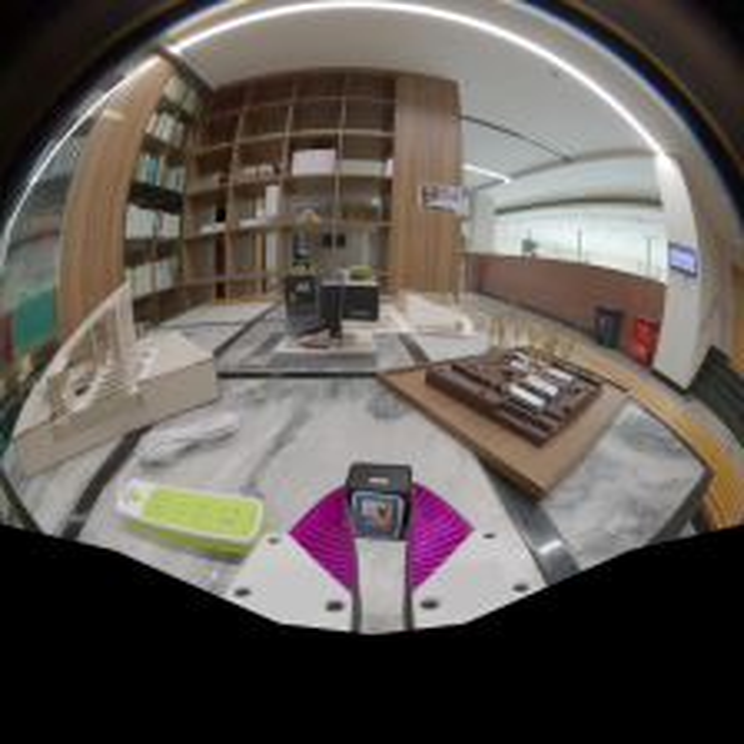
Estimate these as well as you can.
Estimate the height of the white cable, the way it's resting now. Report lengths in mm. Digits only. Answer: 36
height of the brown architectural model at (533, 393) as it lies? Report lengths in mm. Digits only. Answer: 54
